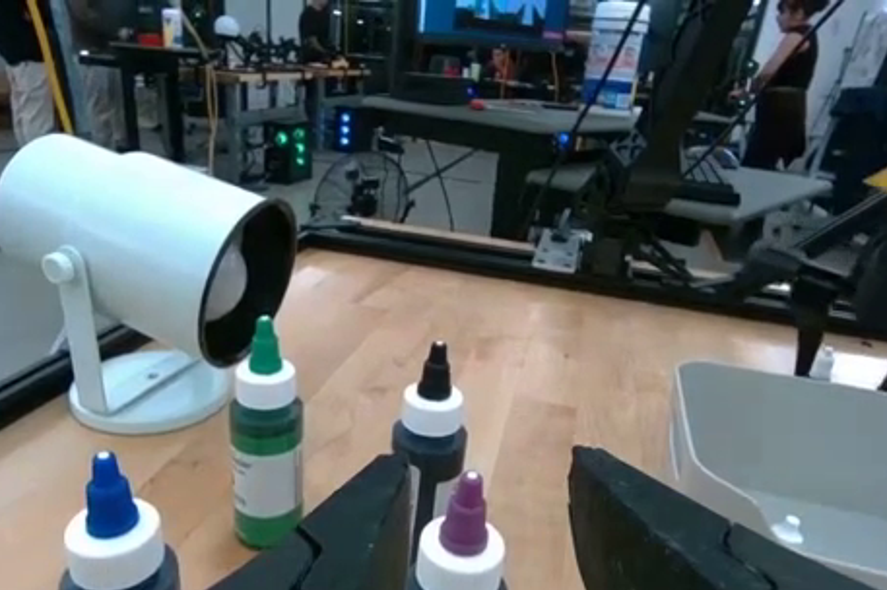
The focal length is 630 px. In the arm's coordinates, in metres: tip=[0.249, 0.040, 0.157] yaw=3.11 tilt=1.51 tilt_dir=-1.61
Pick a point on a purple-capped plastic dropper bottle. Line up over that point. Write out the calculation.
Purple-capped plastic dropper bottle: pixel (459, 585)
Spot straight below the gripper: below the image
Gap right in the image: about 0.006 m
Gap up in the image: about 0.050 m
Image right, in the arm's axes = (cos(yaw), sin(yaw)) = (cos(3.11), sin(3.11)) = (-1.000, 0.032)
Image up, in the arm's axes = (-sin(yaw), cos(yaw)) = (-0.032, -1.000)
Move = gap right * image right + gap up * image up = 0.006 * (-1.000, 0.032) + 0.050 * (-0.032, -1.000) = (-0.008, -0.050) m
Target = tip + move = (0.249, 0.040) + (-0.008, -0.050) = (0.241, -0.010) m
Length of the move = sqrt((-0.008)^2 + (-0.050)^2) = 0.051 m
Lined up to begin with (within 0.02 m)? 0.051 >= 0.02, so no
